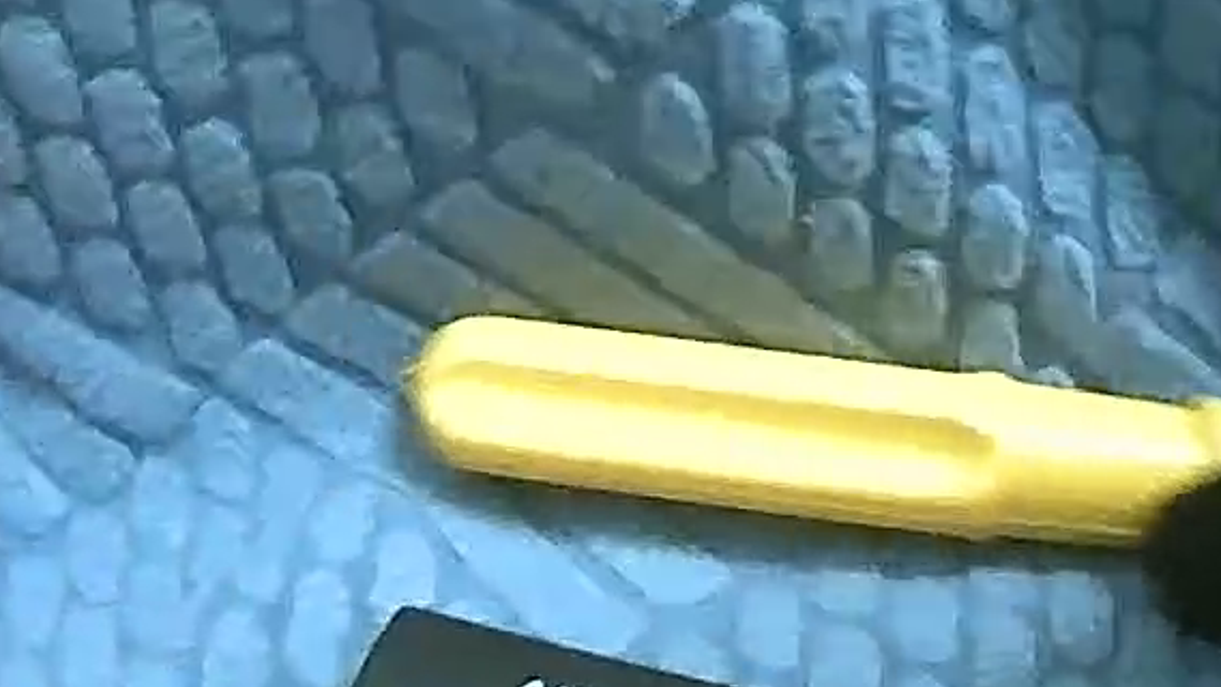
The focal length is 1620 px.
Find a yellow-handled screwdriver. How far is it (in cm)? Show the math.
Location: (627, 413)
Edge pixels: (816, 517), (834, 358)
Size in pixels = √((834 − 816)² + (517 − 358)²) = 160 px
True size ≈ 1.8 cm
Depth = focal length × true size ÷ size in pixels = 1620 × 1.8 ÷ 160 = 18.2 cm
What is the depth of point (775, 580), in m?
0.183
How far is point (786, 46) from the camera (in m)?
0.166
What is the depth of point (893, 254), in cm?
18.4
